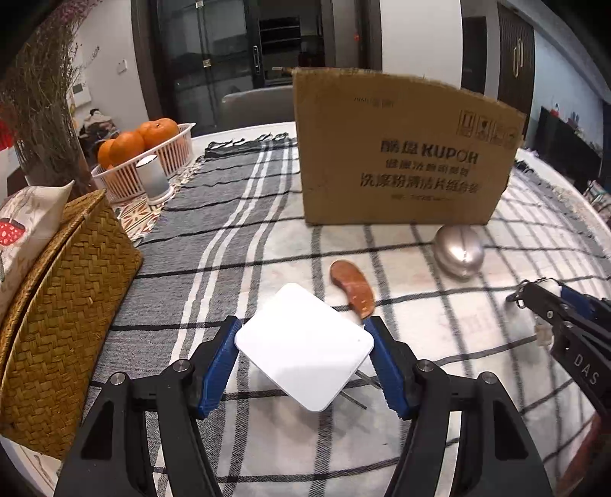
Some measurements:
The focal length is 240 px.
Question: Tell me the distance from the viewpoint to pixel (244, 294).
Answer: 7.2 inches

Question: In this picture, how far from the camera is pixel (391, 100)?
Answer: 5.5 inches

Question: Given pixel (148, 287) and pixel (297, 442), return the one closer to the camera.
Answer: Pixel (297, 442)

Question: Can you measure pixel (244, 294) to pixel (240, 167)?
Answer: 10.4 inches

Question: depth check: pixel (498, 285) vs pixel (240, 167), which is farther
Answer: Pixel (240, 167)

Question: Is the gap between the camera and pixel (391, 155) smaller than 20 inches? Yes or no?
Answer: Yes

